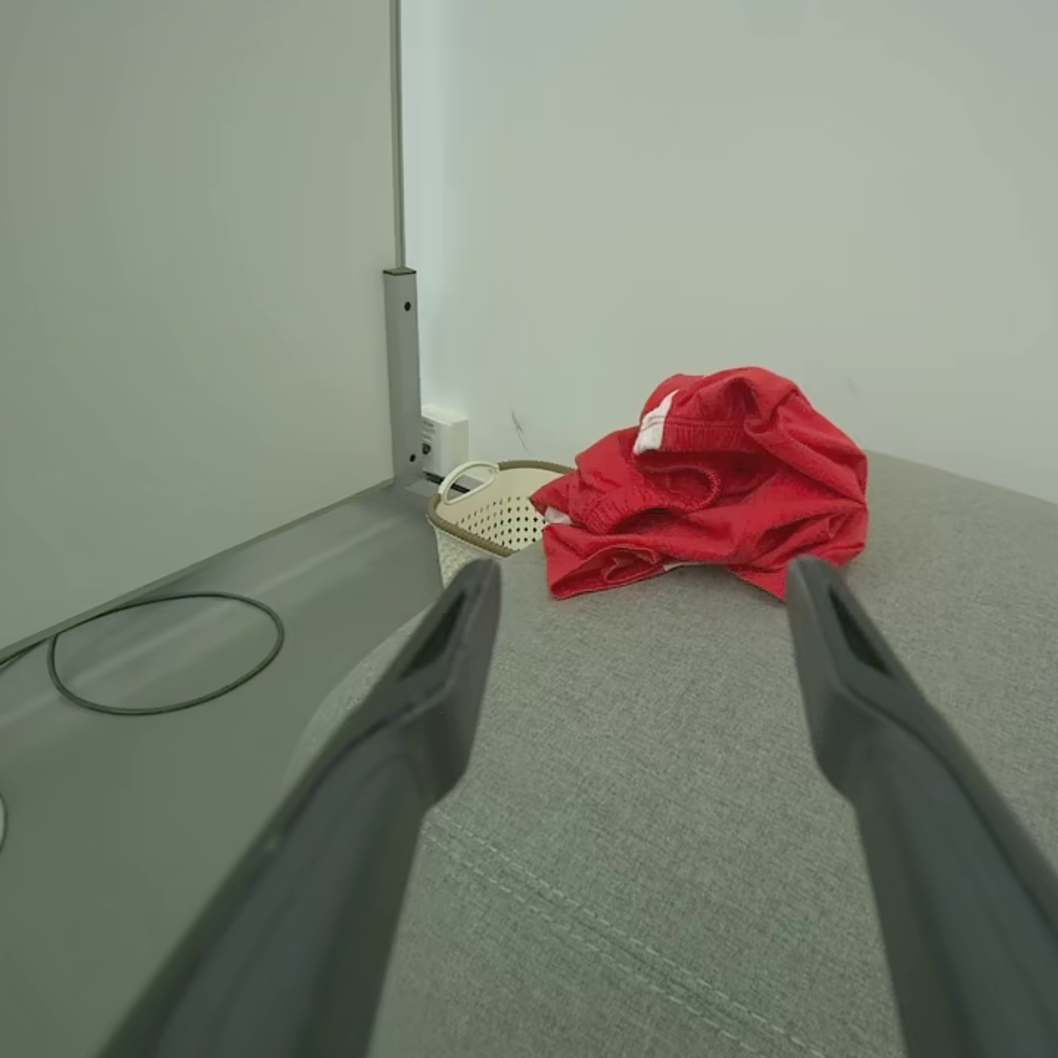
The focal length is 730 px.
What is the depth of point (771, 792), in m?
0.267
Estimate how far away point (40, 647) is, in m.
0.764
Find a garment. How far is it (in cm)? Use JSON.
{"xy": [713, 479], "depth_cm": 37.9}
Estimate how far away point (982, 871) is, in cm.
6.0
